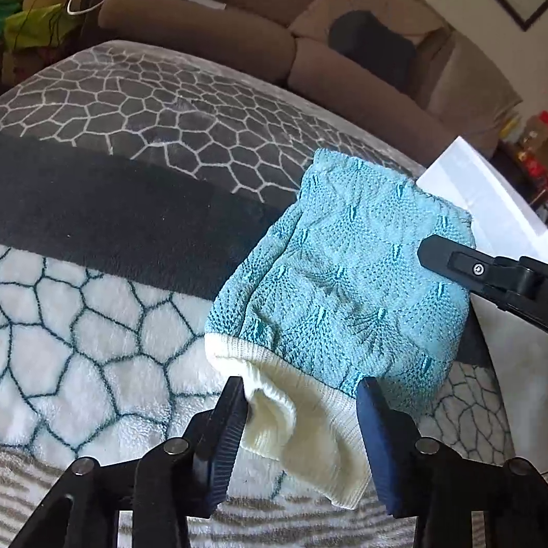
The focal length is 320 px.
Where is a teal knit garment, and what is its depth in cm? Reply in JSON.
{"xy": [346, 291], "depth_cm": 16.1}
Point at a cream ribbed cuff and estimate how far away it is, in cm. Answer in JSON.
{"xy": [299, 426], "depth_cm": 13.2}
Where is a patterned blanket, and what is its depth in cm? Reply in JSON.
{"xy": [45, 333], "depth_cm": 10.4}
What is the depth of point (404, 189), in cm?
18.1
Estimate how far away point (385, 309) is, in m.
0.16
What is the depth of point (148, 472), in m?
0.06
